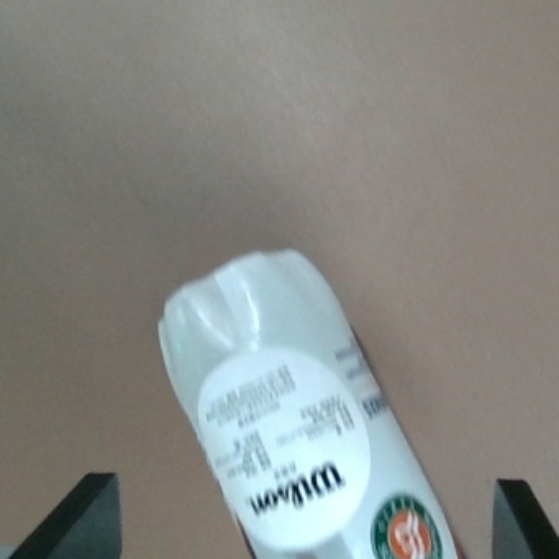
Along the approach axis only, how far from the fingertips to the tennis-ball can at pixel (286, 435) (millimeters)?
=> 54
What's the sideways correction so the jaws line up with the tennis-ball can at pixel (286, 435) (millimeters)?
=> left: 11
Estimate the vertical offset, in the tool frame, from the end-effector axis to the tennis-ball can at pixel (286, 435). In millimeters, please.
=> up: 3
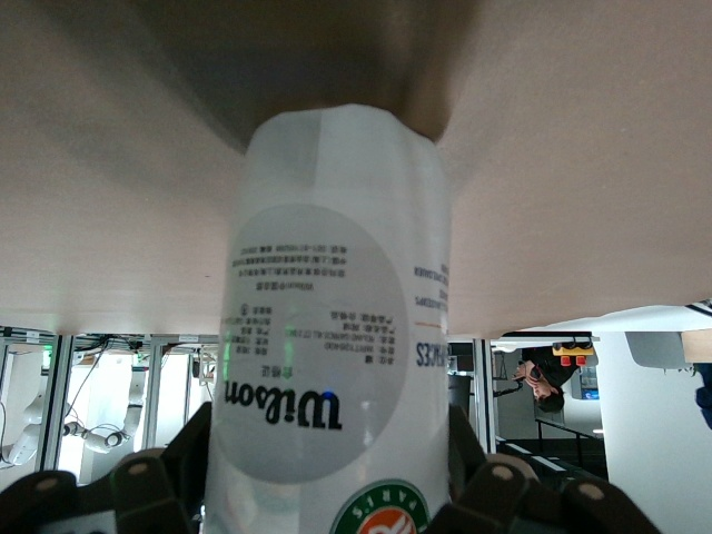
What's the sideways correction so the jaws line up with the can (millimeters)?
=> right: 4
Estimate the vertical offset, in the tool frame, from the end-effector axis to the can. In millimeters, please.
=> up: 54
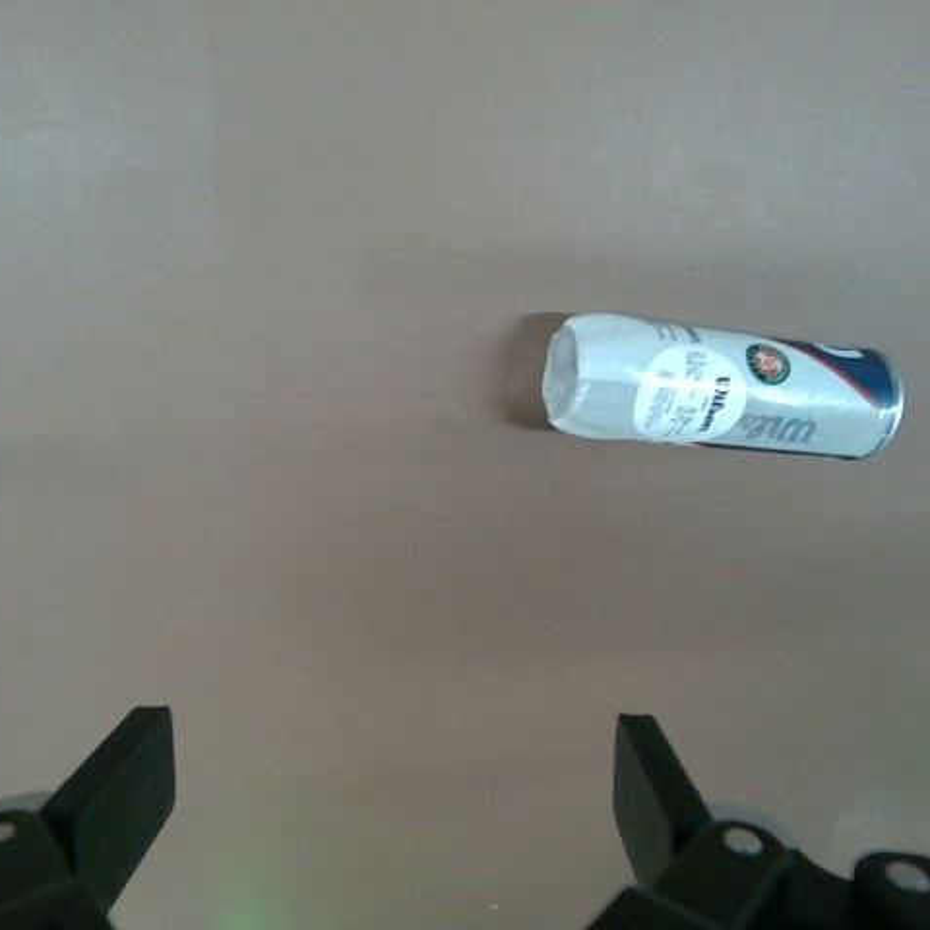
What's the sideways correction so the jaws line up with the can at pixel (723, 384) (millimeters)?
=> right: 172
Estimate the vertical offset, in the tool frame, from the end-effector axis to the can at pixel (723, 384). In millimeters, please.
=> up: 90
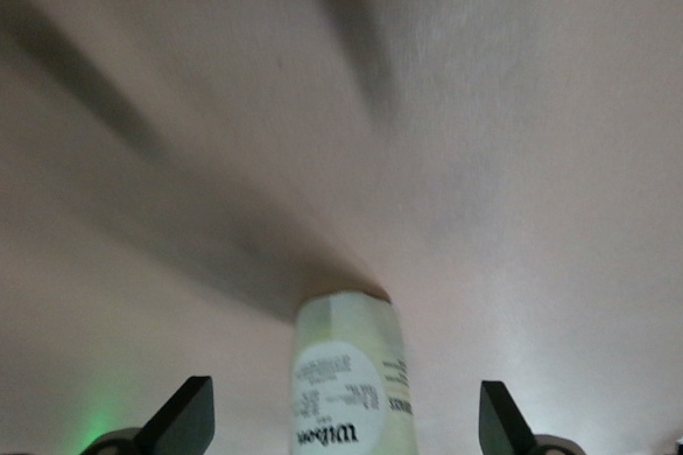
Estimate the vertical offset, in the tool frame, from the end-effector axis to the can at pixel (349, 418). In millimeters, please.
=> down: 44
